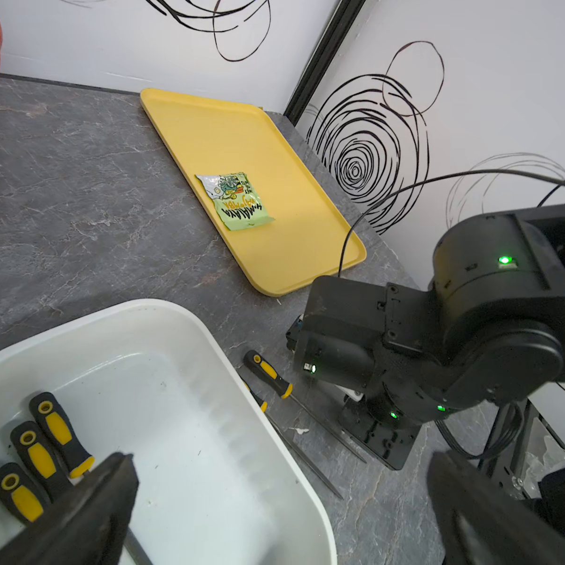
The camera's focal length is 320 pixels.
[request] What's the sideways correction so the jaws line up with the box at x=181, y=452, in mm? Format: JSON Positive means right.
[reply] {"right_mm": -83}
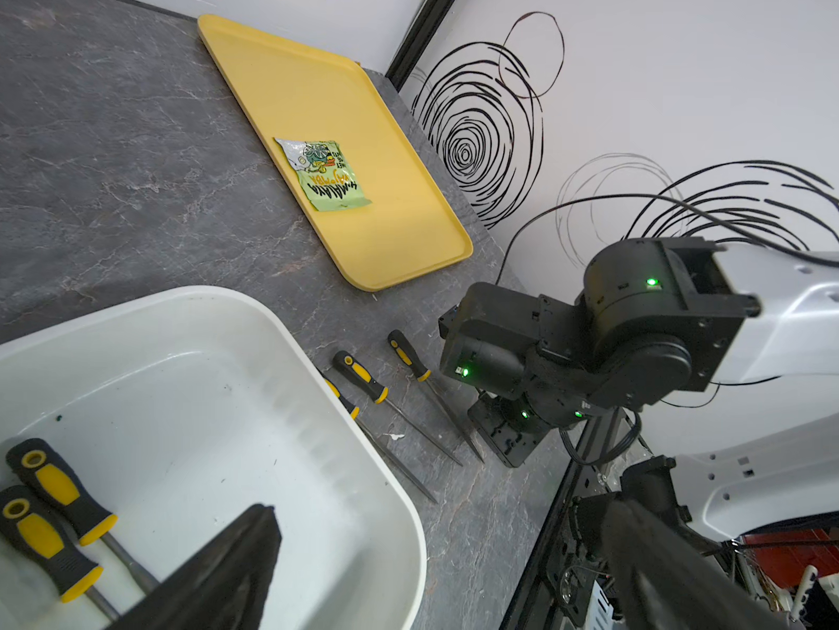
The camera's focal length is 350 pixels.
[request] What's the sideways correction so the jaws line up with the white storage box at x=322, y=435, in mm? Format: JSON Positive means right.
[reply] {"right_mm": -90}
